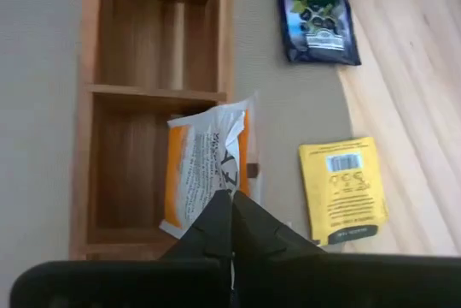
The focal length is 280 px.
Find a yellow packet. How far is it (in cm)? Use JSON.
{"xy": [341, 188], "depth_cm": 20.6}
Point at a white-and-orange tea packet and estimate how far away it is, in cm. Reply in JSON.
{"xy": [205, 167], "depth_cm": 12.9}
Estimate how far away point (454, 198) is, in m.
0.24
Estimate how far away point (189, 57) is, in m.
0.18
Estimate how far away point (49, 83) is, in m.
0.18
